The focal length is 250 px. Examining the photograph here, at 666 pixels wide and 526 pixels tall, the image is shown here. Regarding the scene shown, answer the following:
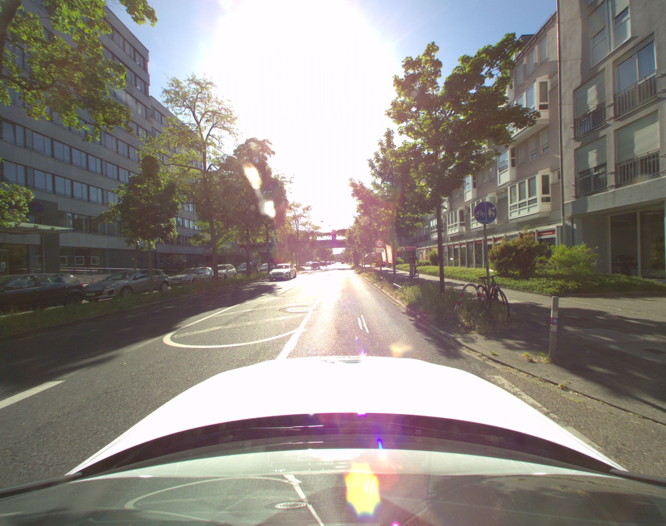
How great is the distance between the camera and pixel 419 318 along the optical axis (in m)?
6.88

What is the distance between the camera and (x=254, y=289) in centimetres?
1541

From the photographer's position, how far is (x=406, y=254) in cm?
4496

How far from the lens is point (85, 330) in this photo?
6.58 metres

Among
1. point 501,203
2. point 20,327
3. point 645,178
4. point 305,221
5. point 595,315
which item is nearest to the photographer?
point 595,315

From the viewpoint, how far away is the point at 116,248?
3329 centimetres

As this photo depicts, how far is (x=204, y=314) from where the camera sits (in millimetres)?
7972

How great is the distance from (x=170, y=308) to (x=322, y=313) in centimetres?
652

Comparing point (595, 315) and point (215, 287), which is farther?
point (215, 287)

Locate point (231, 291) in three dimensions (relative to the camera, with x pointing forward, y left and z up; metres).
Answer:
(14.84, 6.33, -1.79)

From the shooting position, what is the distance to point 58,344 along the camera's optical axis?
551 cm

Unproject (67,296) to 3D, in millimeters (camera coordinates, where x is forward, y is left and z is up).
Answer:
(9613, 10433, -1338)

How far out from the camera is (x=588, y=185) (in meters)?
11.5

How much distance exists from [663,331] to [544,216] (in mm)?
13716

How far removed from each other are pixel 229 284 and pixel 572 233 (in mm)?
20702

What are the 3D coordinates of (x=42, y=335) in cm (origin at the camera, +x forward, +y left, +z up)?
(649, 768, -189)

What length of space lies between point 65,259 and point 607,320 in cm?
4207

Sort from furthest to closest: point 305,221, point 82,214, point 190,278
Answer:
1. point 305,221
2. point 82,214
3. point 190,278

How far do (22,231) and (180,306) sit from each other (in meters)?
21.9

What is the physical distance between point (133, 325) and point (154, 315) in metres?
1.48

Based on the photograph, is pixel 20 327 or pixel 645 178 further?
pixel 645 178

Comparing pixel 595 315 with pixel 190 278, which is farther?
pixel 190 278

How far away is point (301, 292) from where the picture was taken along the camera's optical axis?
41.6ft
